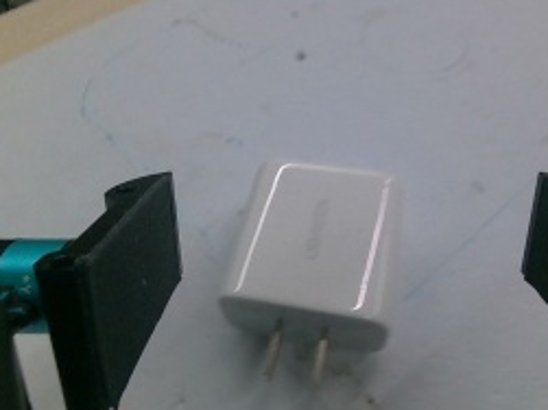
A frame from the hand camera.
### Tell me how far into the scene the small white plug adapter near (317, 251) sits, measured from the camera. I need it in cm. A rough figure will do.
Approx. 13 centimeters

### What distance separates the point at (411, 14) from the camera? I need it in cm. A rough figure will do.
Approx. 23 centimeters

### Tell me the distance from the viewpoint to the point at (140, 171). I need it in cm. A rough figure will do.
Approx. 18 centimeters

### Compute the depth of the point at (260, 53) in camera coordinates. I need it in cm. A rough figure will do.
Approx. 22 centimeters

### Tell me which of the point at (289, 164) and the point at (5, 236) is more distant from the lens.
The point at (5, 236)

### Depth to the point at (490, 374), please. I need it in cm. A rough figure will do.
Approx. 13 centimeters

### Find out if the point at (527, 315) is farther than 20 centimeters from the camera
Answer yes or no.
No

